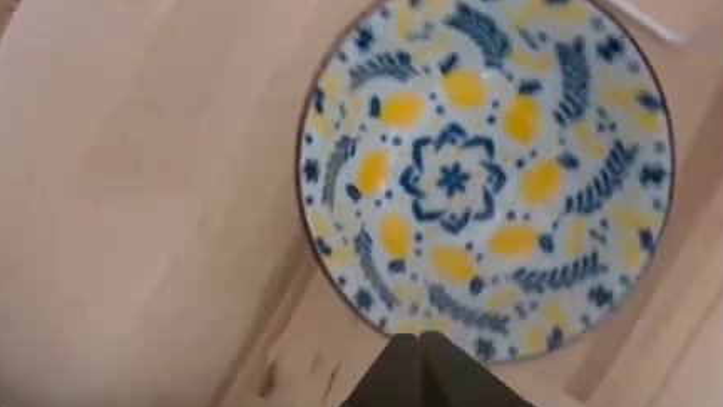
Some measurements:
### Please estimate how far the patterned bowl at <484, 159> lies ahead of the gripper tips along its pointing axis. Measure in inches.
4.6

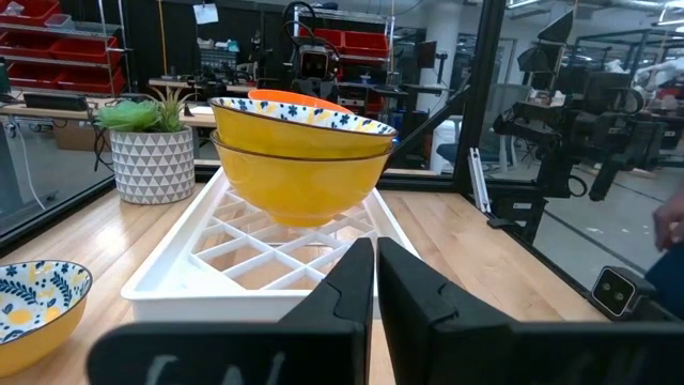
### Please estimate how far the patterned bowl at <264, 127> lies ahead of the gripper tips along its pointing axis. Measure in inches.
3.2

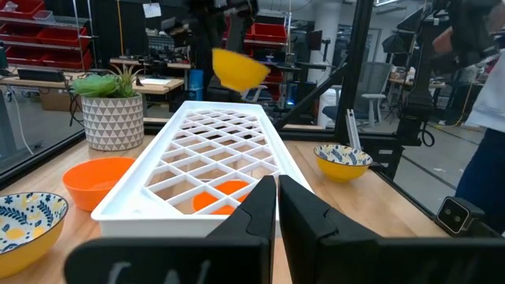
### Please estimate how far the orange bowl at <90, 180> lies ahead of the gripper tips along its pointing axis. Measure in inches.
11.2

